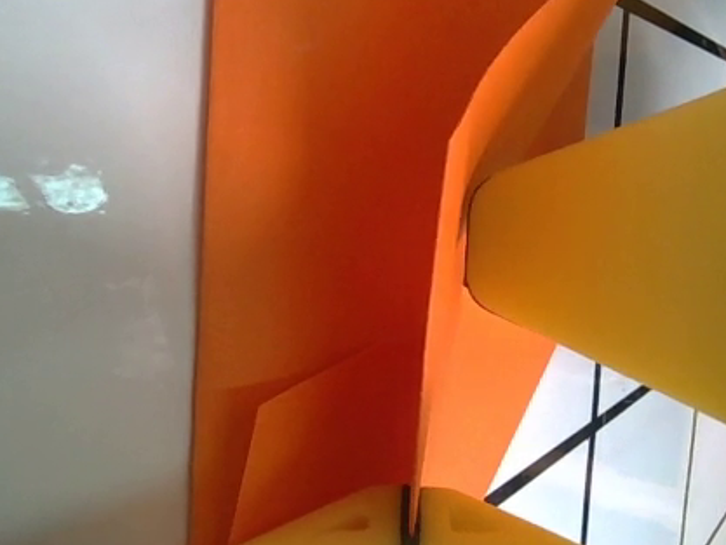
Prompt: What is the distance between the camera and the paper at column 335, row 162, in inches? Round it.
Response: It's roughly 3 inches from the lens.

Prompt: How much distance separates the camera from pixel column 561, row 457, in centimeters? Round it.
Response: That's 15 centimeters.

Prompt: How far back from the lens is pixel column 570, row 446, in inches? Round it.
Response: 6 inches, roughly.

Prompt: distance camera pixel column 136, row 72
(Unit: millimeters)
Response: 65 millimeters, roughly.

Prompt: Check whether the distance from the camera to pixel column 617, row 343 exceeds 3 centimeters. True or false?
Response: true

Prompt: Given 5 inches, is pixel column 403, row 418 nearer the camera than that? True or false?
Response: true

